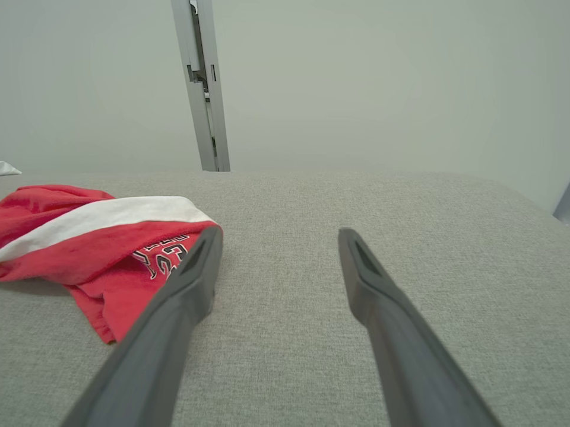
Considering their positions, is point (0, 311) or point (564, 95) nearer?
point (0, 311)

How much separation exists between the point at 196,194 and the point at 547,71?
0.803 m

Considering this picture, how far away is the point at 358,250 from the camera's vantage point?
0.096 meters

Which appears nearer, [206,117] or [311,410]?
[311,410]

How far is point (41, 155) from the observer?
76.2cm

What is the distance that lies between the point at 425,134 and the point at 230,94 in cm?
48.2

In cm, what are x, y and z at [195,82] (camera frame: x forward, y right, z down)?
(67.3, -20.9, -30.8)

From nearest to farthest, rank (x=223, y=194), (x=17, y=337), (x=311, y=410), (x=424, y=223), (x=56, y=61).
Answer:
(x=311, y=410), (x=17, y=337), (x=424, y=223), (x=223, y=194), (x=56, y=61)

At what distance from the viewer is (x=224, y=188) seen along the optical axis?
1.332 feet

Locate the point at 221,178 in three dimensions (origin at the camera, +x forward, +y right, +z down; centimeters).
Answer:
(44.3, -9.6, -5.3)

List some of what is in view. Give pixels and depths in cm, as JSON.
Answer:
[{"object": "garment", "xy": [79, 237], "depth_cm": 22.0}]

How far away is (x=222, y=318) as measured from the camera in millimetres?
223

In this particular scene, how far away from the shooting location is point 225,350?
203mm

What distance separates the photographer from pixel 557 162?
2.492ft

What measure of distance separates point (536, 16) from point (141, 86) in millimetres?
870

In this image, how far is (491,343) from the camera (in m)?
0.211

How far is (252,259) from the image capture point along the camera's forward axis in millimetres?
276

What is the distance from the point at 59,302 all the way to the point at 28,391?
7.3cm
